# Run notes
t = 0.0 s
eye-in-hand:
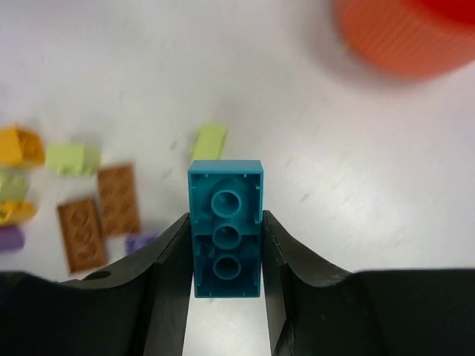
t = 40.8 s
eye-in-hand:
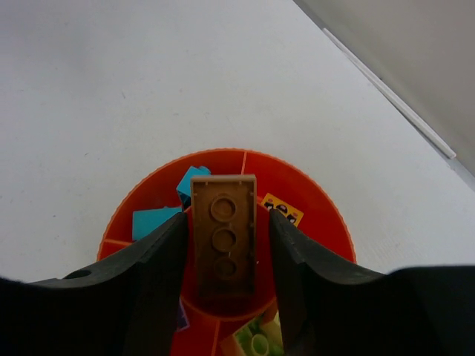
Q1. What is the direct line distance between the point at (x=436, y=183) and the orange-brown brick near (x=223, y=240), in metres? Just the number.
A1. 0.270

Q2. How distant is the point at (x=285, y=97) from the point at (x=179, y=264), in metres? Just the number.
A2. 0.263

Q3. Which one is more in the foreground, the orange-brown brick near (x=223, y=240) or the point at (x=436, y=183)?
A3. orange-brown brick near (x=223, y=240)

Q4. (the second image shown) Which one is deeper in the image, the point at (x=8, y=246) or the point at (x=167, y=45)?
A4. point at (x=167, y=45)

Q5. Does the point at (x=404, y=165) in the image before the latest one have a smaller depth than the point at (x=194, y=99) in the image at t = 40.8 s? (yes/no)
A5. yes

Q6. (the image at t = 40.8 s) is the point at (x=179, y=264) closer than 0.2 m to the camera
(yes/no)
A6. yes

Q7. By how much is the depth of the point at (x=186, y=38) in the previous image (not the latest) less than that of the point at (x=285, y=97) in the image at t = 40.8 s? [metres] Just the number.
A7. 0.066

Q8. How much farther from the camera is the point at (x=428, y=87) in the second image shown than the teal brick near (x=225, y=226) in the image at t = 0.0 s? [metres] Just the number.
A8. 0.202

